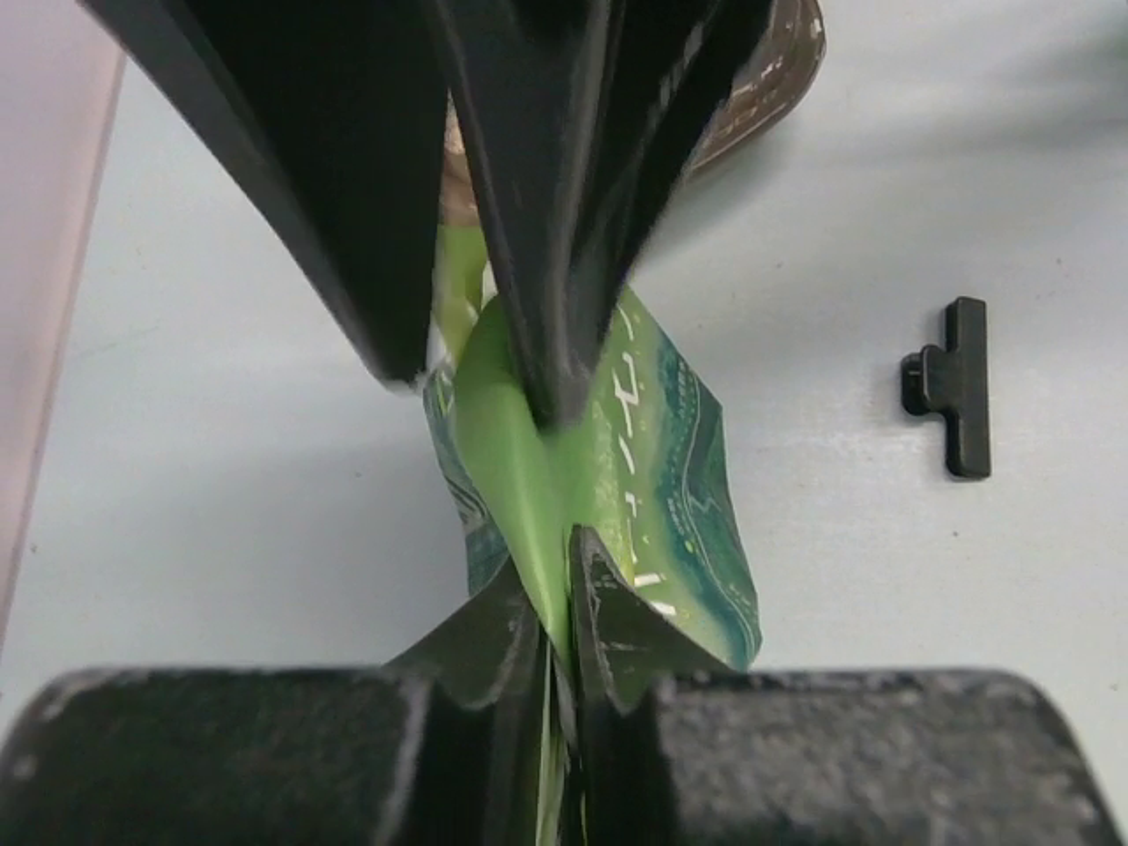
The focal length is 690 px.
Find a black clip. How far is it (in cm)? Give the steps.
Pixel: (942, 379)
Endpoints: (902, 390), (987, 388)
Apparent size = √((987 − 902)² + (390 − 388)²) = 85 px
Real size ≈ 4.4 cm
Depth = focal length × real size / apparent size = 690 × 4.4 / 85 = 35.7 cm
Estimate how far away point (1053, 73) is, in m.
0.410
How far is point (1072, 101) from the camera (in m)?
0.405
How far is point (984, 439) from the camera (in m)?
0.368
